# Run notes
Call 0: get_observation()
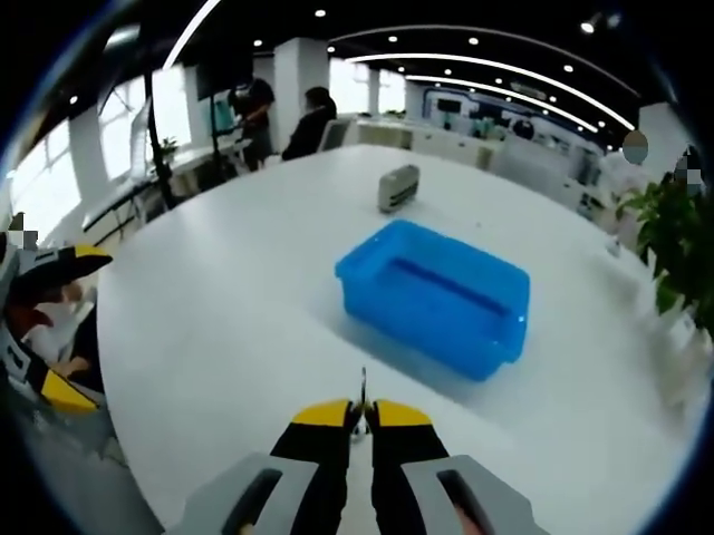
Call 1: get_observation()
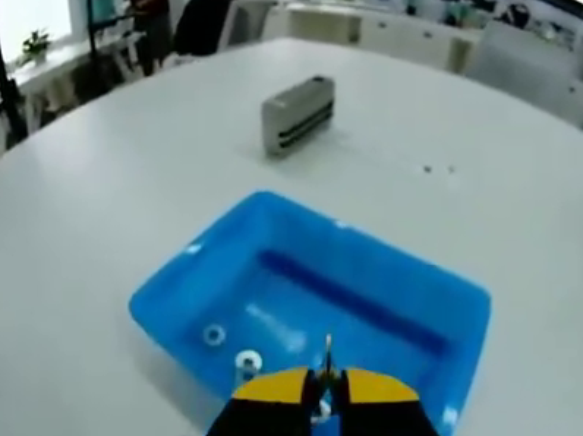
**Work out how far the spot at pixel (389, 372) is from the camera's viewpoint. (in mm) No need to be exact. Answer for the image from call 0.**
188 millimeters.

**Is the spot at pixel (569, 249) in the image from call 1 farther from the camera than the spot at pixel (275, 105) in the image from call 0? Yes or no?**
No.

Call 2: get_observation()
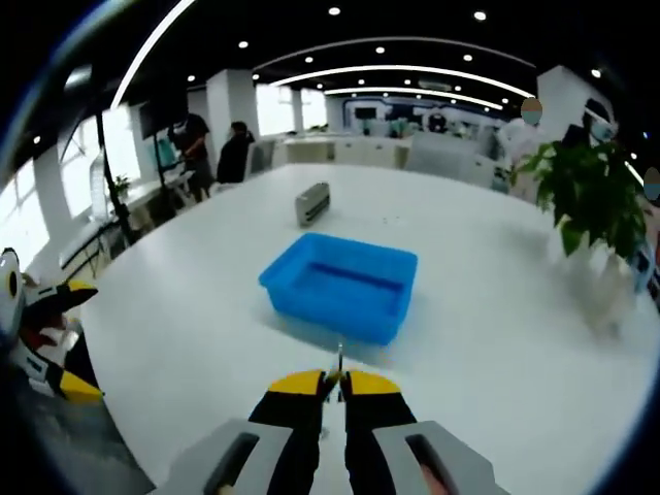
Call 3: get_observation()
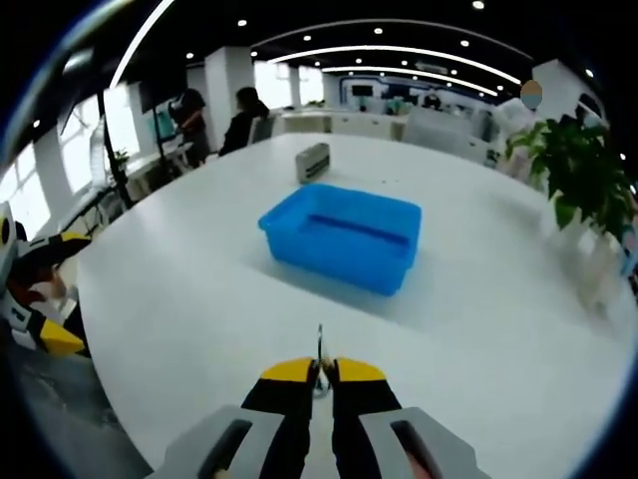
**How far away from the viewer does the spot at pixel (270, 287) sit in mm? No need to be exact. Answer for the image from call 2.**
246 millimeters.

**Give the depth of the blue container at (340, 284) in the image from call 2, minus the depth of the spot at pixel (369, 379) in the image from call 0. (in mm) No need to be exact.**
130 millimeters.

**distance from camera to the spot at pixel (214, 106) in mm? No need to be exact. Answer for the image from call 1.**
478 millimeters.

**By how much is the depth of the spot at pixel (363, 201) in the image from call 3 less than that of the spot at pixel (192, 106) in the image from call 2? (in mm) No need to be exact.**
2447 millimeters.

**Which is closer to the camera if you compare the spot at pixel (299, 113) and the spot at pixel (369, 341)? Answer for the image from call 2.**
The spot at pixel (369, 341).

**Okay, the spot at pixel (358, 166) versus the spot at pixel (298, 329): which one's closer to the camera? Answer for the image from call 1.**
The spot at pixel (298, 329).

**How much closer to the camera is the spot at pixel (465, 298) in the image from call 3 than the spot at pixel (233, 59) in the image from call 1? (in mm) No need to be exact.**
524 millimeters.

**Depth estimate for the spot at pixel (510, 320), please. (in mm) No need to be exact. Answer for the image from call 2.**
229 millimeters.

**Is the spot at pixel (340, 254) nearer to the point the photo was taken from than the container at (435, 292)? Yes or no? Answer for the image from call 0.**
No.

